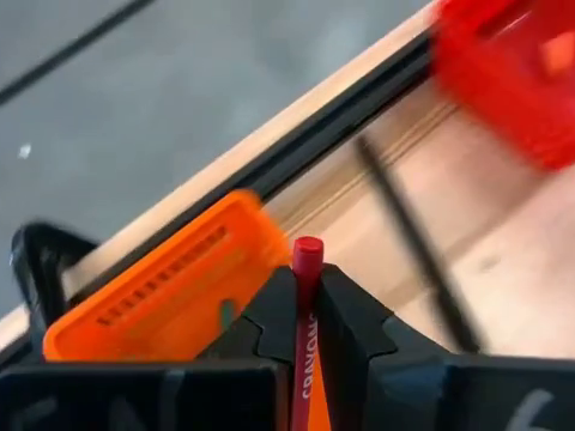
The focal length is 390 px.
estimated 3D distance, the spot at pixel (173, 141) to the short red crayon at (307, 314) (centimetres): 113.4
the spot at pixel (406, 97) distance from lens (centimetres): 25.2
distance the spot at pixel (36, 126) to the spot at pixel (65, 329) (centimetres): 135.3
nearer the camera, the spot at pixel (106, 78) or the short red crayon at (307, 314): short red crayon at (307, 314)
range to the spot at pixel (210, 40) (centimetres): 124.8
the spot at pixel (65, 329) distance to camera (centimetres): 17.0
